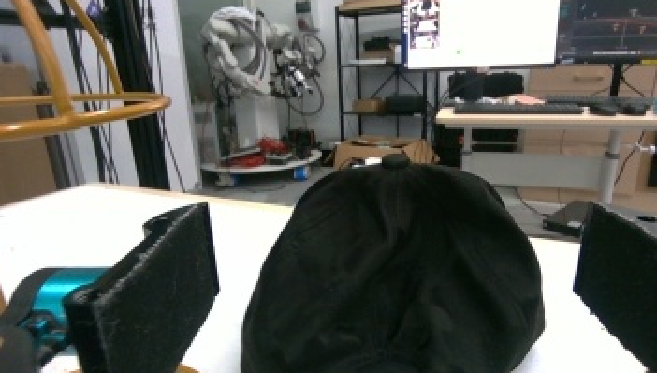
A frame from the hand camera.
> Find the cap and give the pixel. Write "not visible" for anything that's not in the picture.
(395, 283)
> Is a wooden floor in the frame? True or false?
false
